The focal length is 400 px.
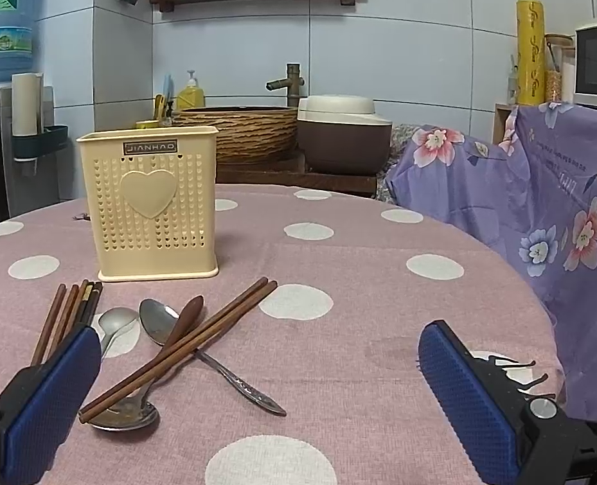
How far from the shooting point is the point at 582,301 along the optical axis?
64.4cm

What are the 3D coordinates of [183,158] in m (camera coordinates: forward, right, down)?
(0.363, -0.110, -0.081)

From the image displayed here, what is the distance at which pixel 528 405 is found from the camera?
0.070 m

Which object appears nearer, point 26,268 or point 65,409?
point 65,409

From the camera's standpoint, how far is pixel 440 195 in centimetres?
87.0

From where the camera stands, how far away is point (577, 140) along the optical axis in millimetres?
757

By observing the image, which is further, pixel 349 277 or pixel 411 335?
pixel 349 277

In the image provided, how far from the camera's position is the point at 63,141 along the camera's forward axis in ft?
3.176

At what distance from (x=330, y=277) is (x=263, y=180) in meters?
0.570

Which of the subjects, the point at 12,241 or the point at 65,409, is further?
the point at 12,241

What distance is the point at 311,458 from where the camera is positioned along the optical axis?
20.5 centimetres

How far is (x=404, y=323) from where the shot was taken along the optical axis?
0.343 meters

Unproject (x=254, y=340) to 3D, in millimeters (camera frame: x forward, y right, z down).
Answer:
(315, -35, 80)

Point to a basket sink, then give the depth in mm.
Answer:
[245, 126], 960 mm

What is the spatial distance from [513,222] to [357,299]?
71.4 cm

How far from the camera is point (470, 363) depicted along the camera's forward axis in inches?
3.47

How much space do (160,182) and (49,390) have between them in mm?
319

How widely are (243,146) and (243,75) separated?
0.469 metres
